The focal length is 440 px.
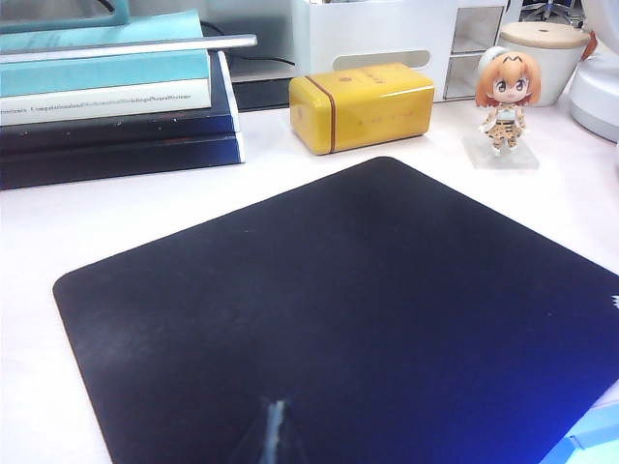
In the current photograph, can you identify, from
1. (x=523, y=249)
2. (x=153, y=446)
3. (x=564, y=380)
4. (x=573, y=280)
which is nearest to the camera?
(x=153, y=446)

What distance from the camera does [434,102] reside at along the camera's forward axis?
1.870 feet

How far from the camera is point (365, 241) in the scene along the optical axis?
337 mm

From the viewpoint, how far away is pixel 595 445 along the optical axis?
0.216 metres

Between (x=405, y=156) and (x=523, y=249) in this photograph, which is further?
(x=405, y=156)

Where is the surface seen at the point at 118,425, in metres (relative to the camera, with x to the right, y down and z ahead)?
(-0.100, 0.097, 0.222)

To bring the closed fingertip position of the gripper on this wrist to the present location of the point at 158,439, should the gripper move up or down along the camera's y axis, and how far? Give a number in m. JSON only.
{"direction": "down", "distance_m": 0.063}

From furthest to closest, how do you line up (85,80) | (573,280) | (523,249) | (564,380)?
(85,80) > (523,249) > (573,280) > (564,380)

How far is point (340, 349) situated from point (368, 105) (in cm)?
27.2

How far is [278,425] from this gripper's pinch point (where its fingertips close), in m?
0.137

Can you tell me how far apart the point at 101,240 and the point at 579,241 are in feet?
1.223

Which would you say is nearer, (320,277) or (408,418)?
(408,418)

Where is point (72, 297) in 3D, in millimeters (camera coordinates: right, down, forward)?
(-164, 43, 295)

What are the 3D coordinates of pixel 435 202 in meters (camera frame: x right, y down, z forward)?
(0.102, -0.027, 0.380)

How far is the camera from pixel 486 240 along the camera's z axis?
337 mm

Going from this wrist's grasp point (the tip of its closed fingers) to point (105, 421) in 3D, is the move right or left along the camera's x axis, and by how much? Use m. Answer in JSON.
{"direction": "left", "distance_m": 0.098}

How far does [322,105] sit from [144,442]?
32.3cm

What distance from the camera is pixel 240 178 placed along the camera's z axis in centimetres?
42.2

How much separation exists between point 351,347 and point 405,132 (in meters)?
0.292

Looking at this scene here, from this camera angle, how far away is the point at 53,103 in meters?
0.407

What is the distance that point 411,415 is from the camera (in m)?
0.225

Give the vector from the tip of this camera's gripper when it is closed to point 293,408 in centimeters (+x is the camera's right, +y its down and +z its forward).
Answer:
(-0.3, 5.3, 13.3)

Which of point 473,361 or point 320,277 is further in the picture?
point 320,277

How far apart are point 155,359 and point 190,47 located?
30.4 centimetres

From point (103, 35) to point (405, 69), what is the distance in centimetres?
32.6

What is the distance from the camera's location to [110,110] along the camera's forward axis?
41.9 cm

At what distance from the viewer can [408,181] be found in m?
0.409
